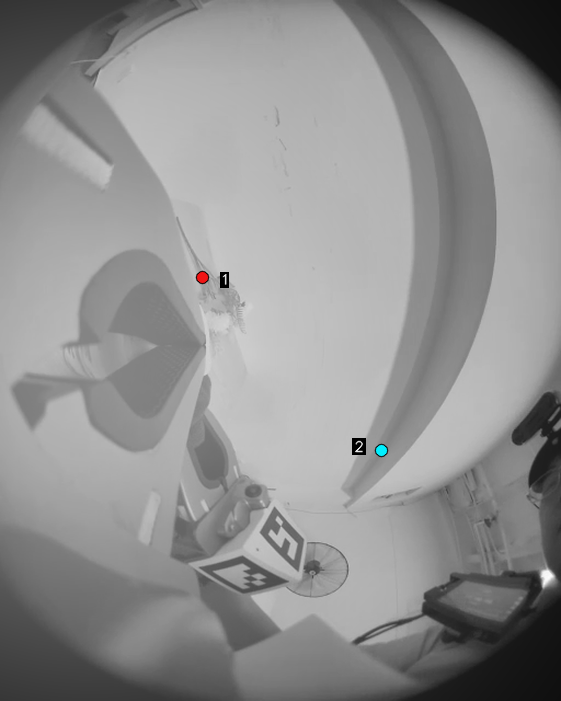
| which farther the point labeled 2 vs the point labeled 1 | the point labeled 2 |
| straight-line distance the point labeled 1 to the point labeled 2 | 134.1 centimeters |
